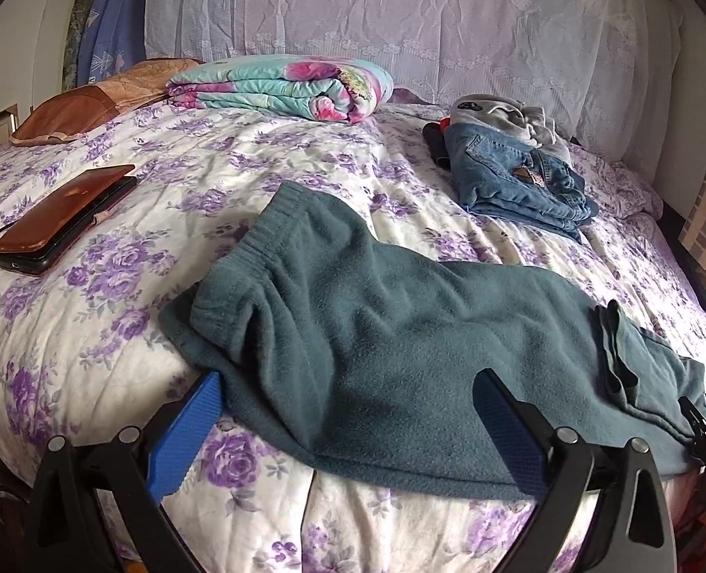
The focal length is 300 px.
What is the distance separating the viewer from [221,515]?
75 millimetres

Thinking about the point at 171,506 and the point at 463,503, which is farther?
the point at 463,503

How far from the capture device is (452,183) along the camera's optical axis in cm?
37.0

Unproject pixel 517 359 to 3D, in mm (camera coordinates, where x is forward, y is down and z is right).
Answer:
(149, 41, 93)

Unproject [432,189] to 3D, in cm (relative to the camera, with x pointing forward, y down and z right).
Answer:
(33.6, -11.6, 9.4)

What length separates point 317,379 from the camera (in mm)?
124

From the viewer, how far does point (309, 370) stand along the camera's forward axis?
0.112 m

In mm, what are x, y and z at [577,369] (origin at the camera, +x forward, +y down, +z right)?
(148, 53, 144)

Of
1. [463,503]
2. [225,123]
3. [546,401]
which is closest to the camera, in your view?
[463,503]

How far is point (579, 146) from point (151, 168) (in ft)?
3.494

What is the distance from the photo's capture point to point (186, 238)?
0.160 meters

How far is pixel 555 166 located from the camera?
14.20 inches

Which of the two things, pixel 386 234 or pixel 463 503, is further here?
pixel 386 234

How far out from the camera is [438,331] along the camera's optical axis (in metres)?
0.151

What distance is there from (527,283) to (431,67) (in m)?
0.815

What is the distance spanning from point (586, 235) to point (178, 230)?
55.5cm

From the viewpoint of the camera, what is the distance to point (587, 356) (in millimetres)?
157

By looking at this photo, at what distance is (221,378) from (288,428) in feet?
0.102

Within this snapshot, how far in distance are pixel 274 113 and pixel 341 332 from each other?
48.2cm

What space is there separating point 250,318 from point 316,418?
48 mm

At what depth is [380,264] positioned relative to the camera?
170mm

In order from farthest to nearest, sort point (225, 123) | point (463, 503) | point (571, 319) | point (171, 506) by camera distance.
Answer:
point (225, 123) → point (571, 319) → point (463, 503) → point (171, 506)

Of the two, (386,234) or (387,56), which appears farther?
(387,56)
